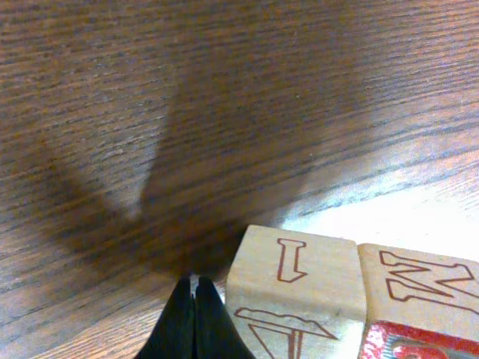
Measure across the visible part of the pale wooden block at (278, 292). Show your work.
Actual size ≈ 3.2 cm
Endpoints: (227, 292), (363, 292)
Size in the image = 363 − 227 = 136 px
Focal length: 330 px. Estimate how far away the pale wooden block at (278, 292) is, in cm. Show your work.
Distance from the camera = focal length × actual size ÷ size in the image = 330 × 3.2 ÷ 136 = 7.8 cm
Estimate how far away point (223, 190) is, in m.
0.094
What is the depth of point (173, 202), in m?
0.089
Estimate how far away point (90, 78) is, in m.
0.070
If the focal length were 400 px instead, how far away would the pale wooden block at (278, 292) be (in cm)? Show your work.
Distance from the camera = focal length × actual size ÷ size in the image = 400 × 3.2 ÷ 136 = 9.4 cm
